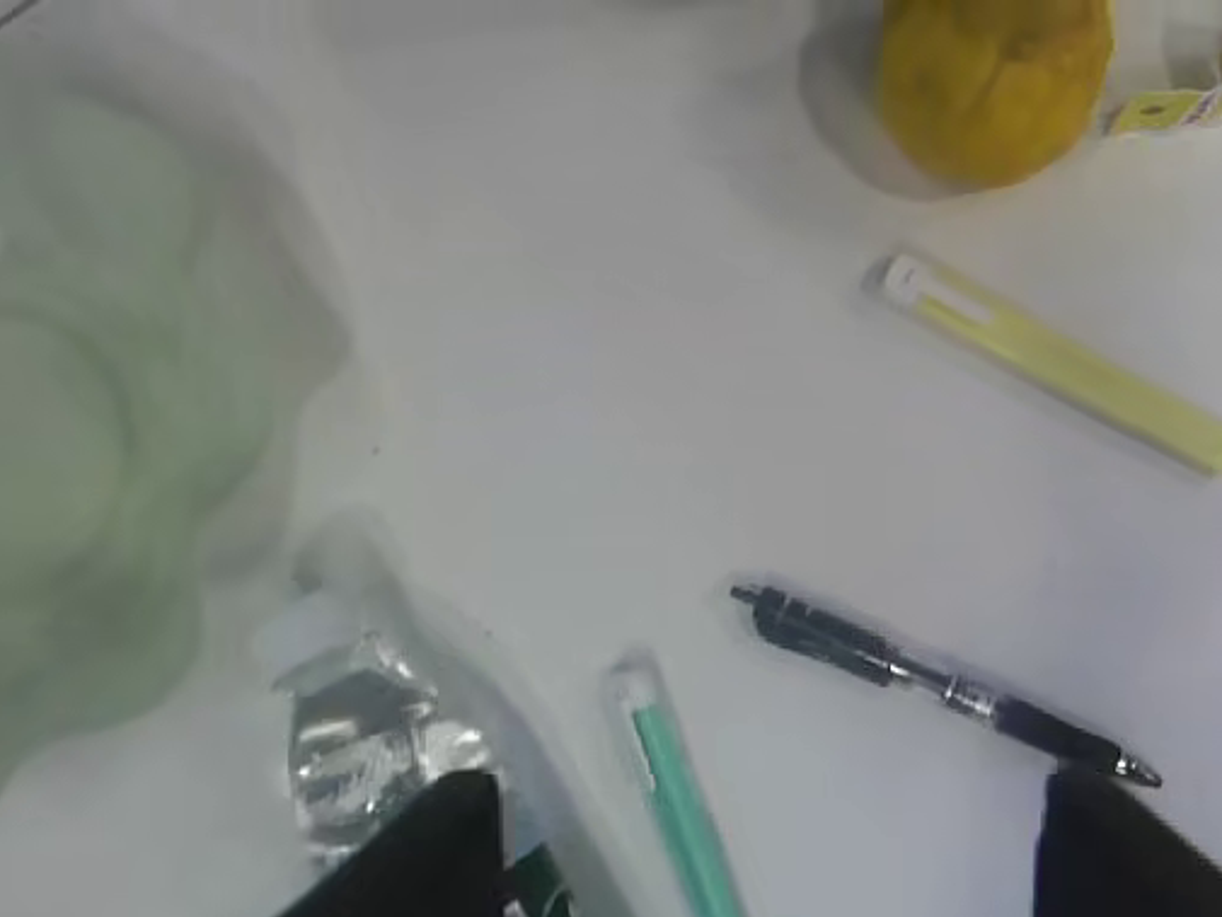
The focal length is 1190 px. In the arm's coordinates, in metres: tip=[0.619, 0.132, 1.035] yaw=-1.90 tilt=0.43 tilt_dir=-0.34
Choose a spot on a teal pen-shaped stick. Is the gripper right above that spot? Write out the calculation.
Teal pen-shaped stick: at (647, 719)
Spot straight below the gripper: (756, 695)
Gap right in the picture ≈ -0.033 m
Gap up in the picture ≈ -0.007 m
Picture right, in the arm's axes = (cos(yaw), sin(yaw)) = (cos(-1.90), sin(-1.90)) = (-0.323, -0.946)
Picture up, in the arm's axes = (-sin(yaw), cos(yaw)) = (0.946, -0.323)
Move = gap right · picture right + gap up · picture up = -0.033 · (-0.323, -0.946) + (-0.007) · (0.946, -0.323) = (0.004, 0.033) m
Target = tip + move = (0.619, 0.132) + (0.004, 0.033) = (0.623, 0.165) m
Distance to move = √(0.004² + 0.033²) = 0.033 m
Lined up (within 0.02 m)? 0.033 ≥ 0.02, so no
